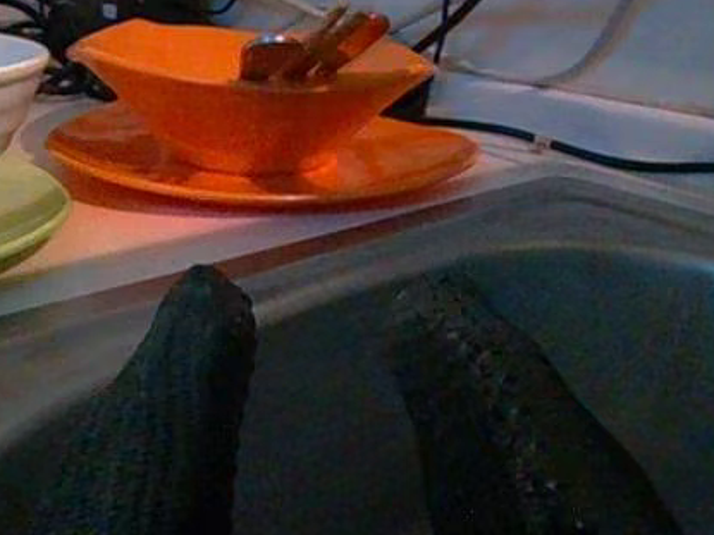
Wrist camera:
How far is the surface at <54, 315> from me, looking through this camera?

20.1 centimetres

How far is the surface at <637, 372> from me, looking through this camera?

31.5 centimetres

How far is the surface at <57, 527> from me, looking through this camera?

5.9 centimetres

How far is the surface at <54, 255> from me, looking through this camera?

24.0 centimetres

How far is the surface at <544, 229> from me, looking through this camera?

32.1 centimetres

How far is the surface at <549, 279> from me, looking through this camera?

30.7 centimetres

